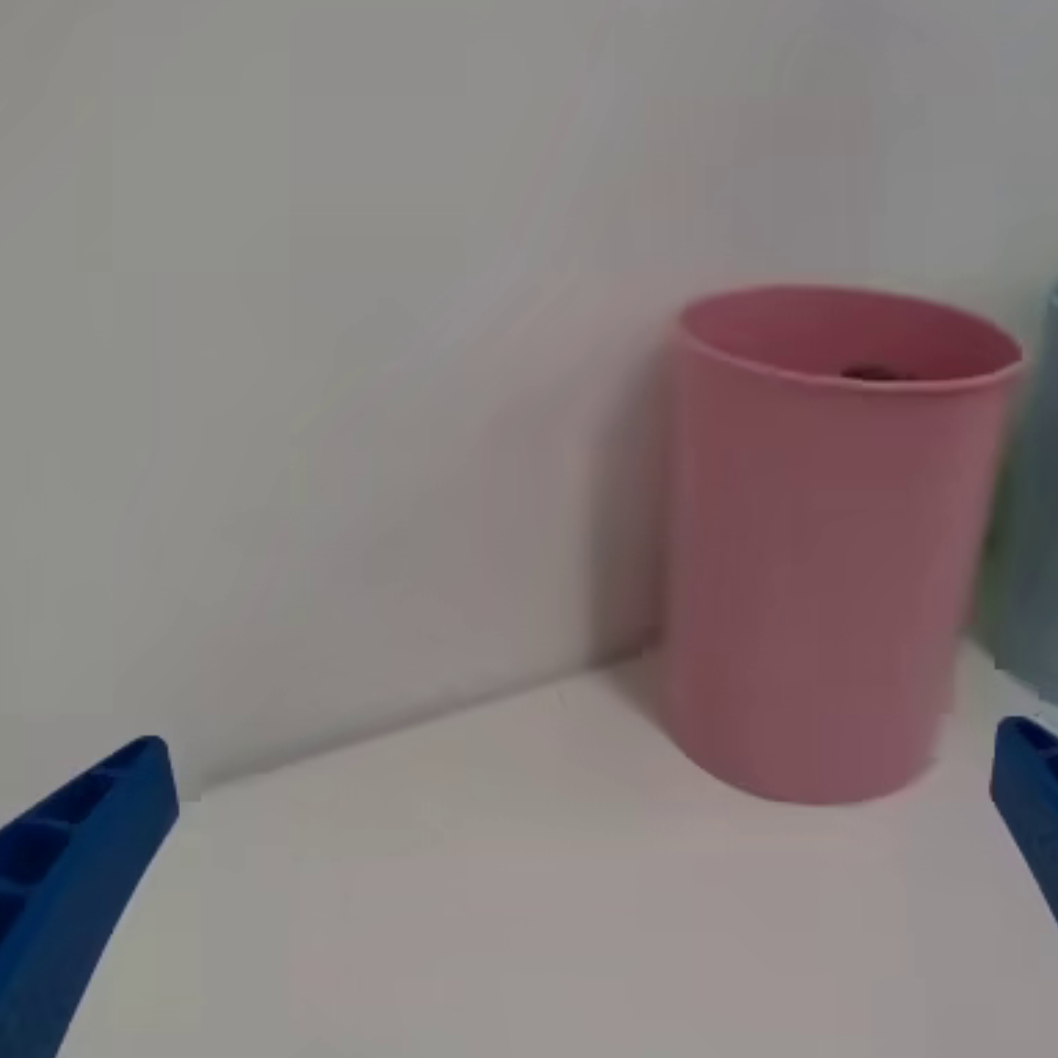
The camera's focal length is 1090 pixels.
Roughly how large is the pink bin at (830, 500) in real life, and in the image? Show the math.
True span ≈ 26.4 cm
Edge pixels: (835, 799), (850, 289)
Apparent span = √((850 − 835)² + (799 − 289)²) = 510 px
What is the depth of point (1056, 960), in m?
0.436
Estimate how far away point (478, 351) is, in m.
0.524
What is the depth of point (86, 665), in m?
0.478
